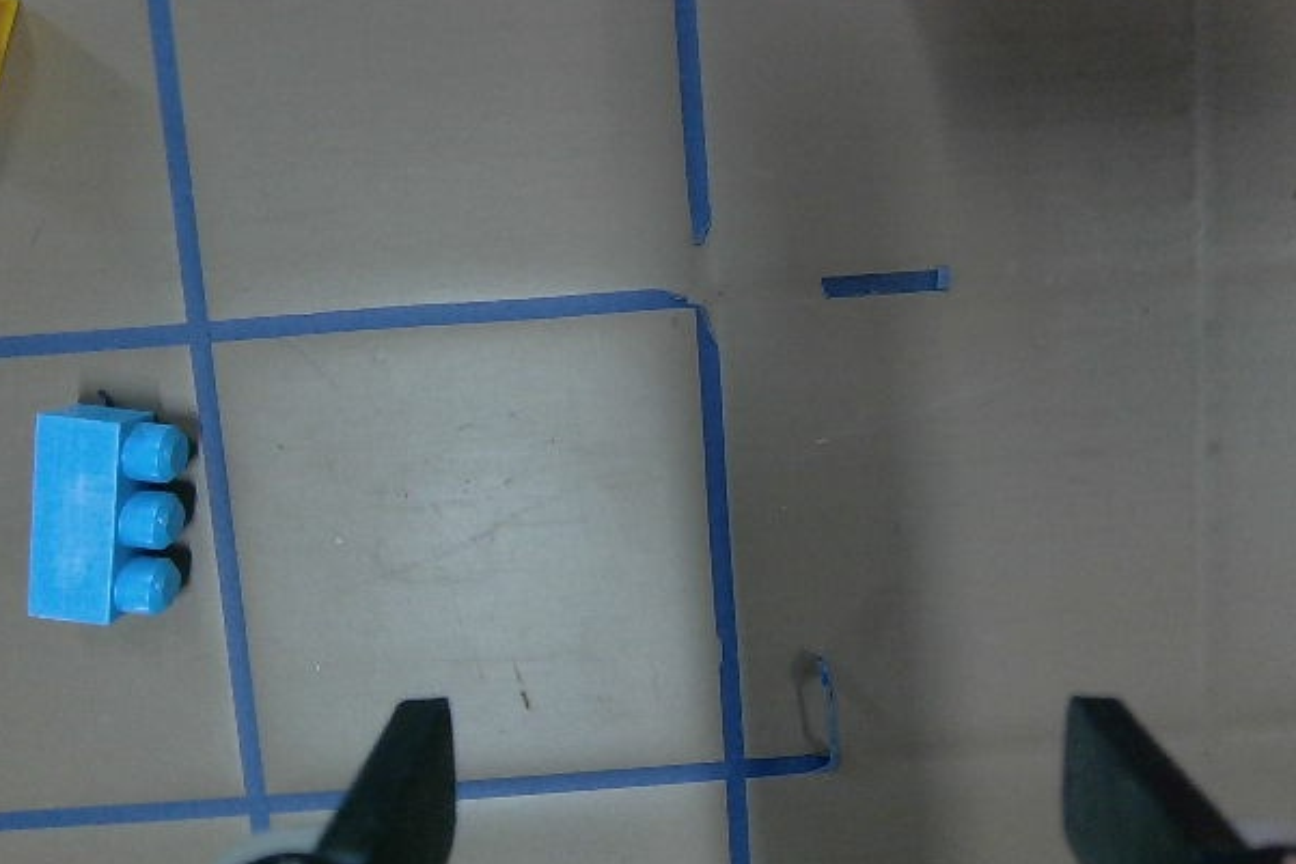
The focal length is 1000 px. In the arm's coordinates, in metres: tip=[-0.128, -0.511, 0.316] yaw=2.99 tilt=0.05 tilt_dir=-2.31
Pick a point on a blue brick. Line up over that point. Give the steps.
Blue brick: at (102, 511)
Going straight down, the gripper lands at: (701, 428)
Offset right in the image ~ -0.272 m
Offset up in the image ~ -0.026 m
Image right, in the arm's axes = (cos(yaw), sin(yaw)) = (cos(2.99), sin(2.99)) = (-0.989, 0.151)
Image up, in the arm's axes = (-sin(yaw), cos(yaw)) = (-0.151, -0.989)
Move = offset right * image right + offset up * image up = -0.272 * (-0.989, 0.151) + (-0.026) * (-0.151, -0.989) = (0.273, -0.015) m
Target = tip + move = (-0.128, -0.511) + (0.273, -0.015) = (0.145, -0.526) m
Length of the move = sqrt(0.273**2 + (-0.015)**2) = 0.273 m
Lined up before the move (within 0.02 m)? 0.273 >= 0.02, so no
